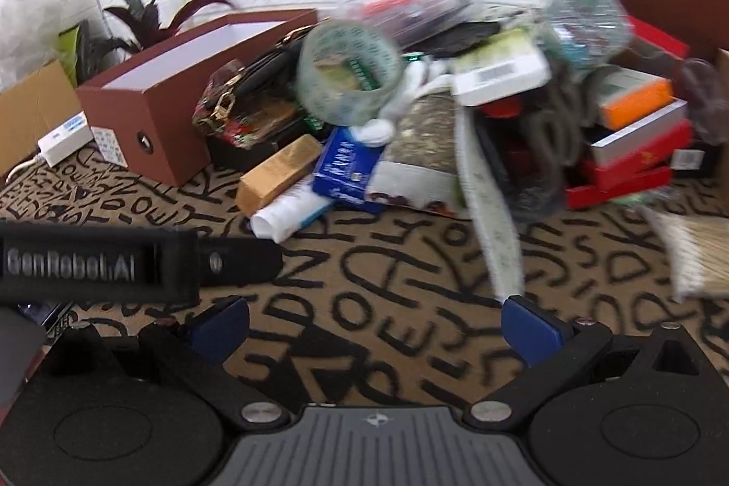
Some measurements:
From the image, the width of the gold box is estimated at 30 mm.
In the comparison between the power strip and the white tube, the closer to the camera is the white tube.
Depth comparison of the gold box and the dark plant: the farther is the dark plant.
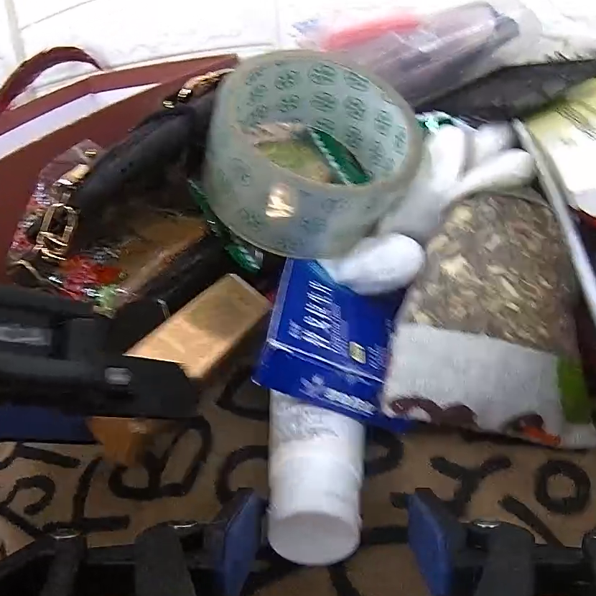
In the comparison between the white glove and the white tube, the closer to the camera is the white tube.
